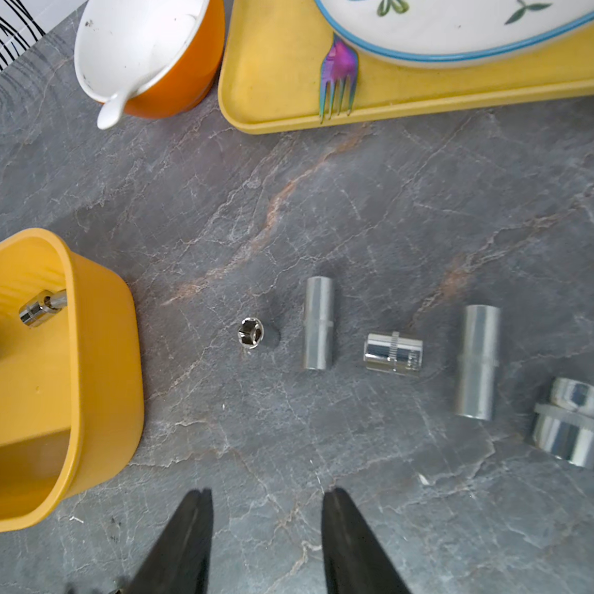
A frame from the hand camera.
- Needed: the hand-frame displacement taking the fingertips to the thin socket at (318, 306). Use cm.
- Right 2.8 centimetres, up 0.5 centimetres and forward 10.7 centimetres.
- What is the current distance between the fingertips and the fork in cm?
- 23.1 centimetres.
